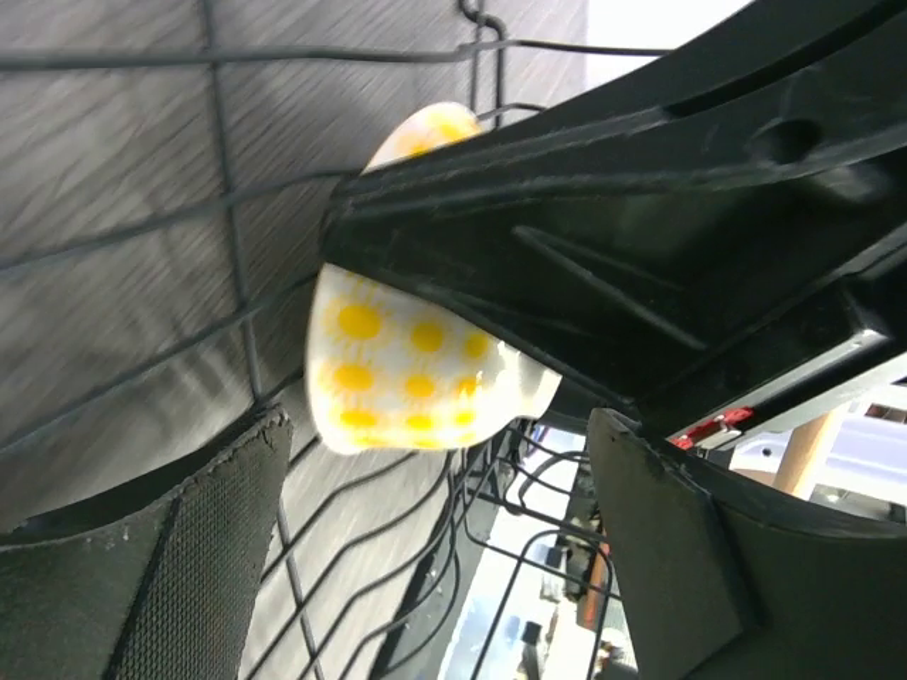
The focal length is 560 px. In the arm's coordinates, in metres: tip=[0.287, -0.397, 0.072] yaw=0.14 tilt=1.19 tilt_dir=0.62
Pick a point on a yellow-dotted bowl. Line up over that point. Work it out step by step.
Yellow-dotted bowl: pixel (404, 374)
Where the gripper would land: (442, 411)
Offset right in the picture ~ -0.005 m
Offset up in the picture ~ 0.011 m
Picture right, in the arm's axes = (cos(yaw), sin(yaw)) = (cos(0.14), sin(0.14)) = (0.990, 0.140)
Picture up, in the arm's axes = (-sin(yaw), cos(yaw)) = (-0.140, 0.990)
Move = offset right * picture right + offset up * picture up = -0.005 * (0.990, 0.140) + 0.011 * (-0.140, 0.990) = (-0.006, 0.010) m
Goal = tip + move = (0.287, -0.397) + (-0.006, 0.010) = (0.281, -0.387) m
Length of the move = sqrt((-0.006)**2 + 0.010**2) = 0.012 m
Lined up before moving (within 0.02 m)? 0.012 < 0.02, so yes
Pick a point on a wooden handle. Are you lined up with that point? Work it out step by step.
Wooden handle: pixel (811, 438)
Where the gripper would land: (442, 411)
Offset right in the picture ~ 0.242 m
Offset up in the picture ~ -0.120 m
Picture right, in the arm's axes = (cos(yaw), sin(yaw)) = (cos(0.14), sin(0.14)) = (0.990, 0.140)
Picture up, in the arm's axes = (-sin(yaw), cos(yaw)) = (-0.140, 0.990)
Move = offset right * picture right + offset up * picture up = 0.242 * (0.990, 0.140) + (-0.120) * (-0.140, 0.990) = (0.256, -0.085) m
Goal = tip + move = (0.287, -0.397) + (0.256, -0.085) = (0.543, -0.482) m
Length of the move = sqrt(0.256**2 + (-0.085)**2) = 0.270 m
Lined up (within 0.02 m)? 0.270 >= 0.02, so no
